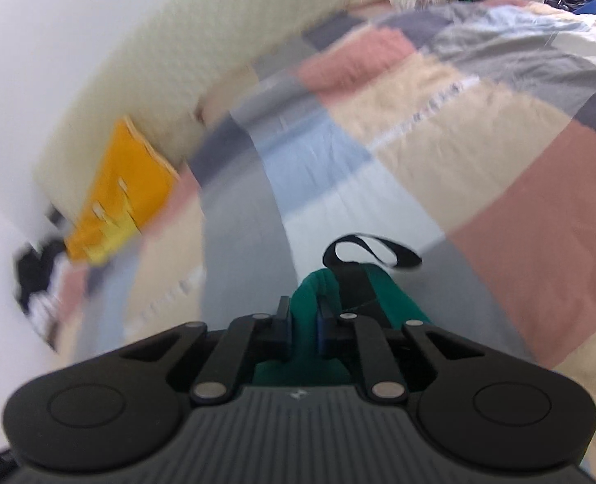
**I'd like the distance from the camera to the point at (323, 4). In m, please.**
Approximately 0.730 m.

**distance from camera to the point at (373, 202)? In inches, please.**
Approximately 14.6 in.

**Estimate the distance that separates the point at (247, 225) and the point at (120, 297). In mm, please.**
Approximately 410 mm.

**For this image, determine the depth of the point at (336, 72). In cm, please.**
Approximately 56.2 cm.

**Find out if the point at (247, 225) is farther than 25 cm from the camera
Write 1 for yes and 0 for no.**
1

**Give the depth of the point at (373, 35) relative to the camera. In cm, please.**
Approximately 54.8 cm.

